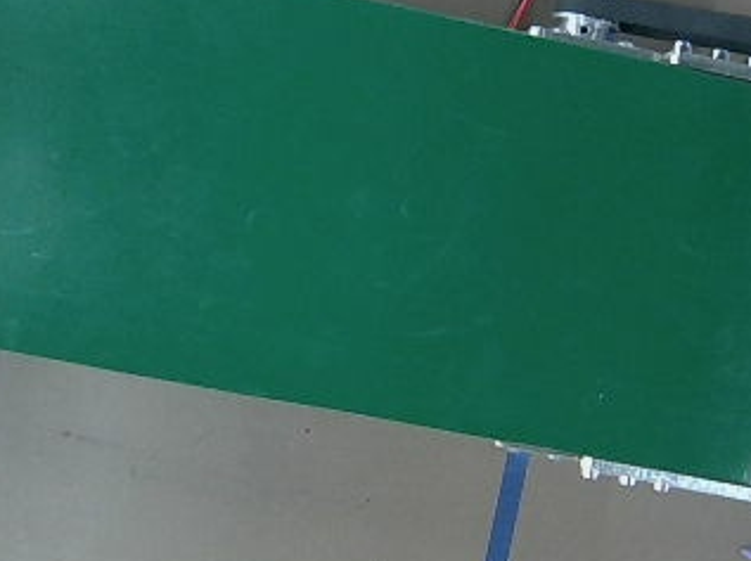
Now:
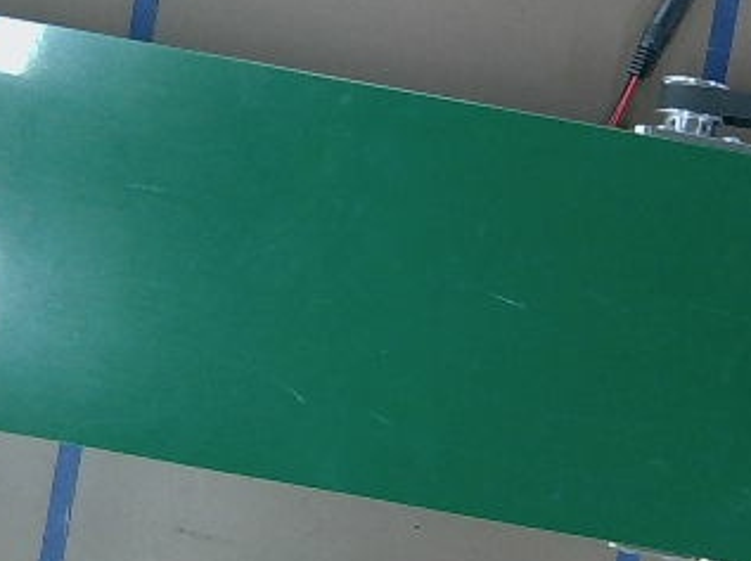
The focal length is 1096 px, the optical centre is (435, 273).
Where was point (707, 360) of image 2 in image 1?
[596, 263]
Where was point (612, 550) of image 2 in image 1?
[500, 451]
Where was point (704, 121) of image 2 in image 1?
[600, 27]
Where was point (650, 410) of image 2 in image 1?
[539, 311]
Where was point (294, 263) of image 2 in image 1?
[183, 157]
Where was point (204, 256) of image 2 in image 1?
[88, 148]
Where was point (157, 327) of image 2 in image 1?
[39, 220]
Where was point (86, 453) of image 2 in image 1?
out of view
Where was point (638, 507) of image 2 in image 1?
[525, 406]
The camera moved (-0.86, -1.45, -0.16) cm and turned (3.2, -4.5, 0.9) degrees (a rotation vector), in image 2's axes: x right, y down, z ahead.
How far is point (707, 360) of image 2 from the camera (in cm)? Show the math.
Match in image 1: (596, 263)
Lens distortion: small
With the camera's turn undone = (596, 263) rotated by (-3.2, 4.5, -0.9) degrees = (686, 321)
Parallax in y = 321 - 360 = -39 px
Pixels from centre = 321 - 273 = 48 px
Depth = (focal length * move down - pixels from centre * move ahead) / parallax = (1096 * (-1.45) - 48 * (-0.16)) / (-39) = (-1589.2 - (-7.68)) / (-39) = -1581.52 / (-39) = 40.6 cm
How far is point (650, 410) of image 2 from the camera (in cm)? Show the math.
Match in image 1: (539, 311)
Lens distortion: small
With the camera's turn undone = (539, 311) rotated by (-3.2, 4.5, -0.9) degrees = (628, 371)
Parallax in y = 371 - 410 = -39 px
Pixels from centre = 371 - 273 = 98 px
Depth = (focal length * move down - pixels from centre * move ahead) / parallax = (1096 * (-1.45) - 98 * (-0.16)) / (-39) = (-1589.2 - (-15.68)) / (-39) = -1573.52 / (-39) = 40.3 cm
